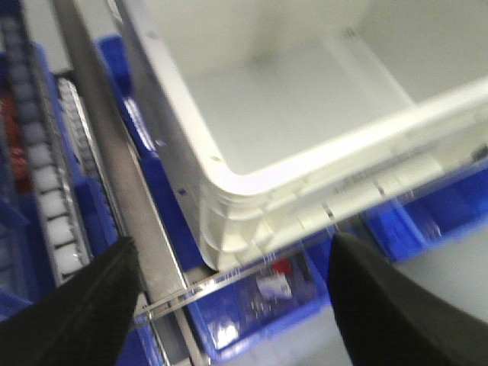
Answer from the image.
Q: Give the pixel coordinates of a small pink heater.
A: I don't see a small pink heater.
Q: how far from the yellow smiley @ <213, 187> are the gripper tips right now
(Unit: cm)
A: This photo doesn't show any yellow smiley.
Q: Robot, how far forward along the tool axis is the bin @ <304, 114> from your fingertips? (Unit: cm)
A: Estimated 40.9 centimeters.
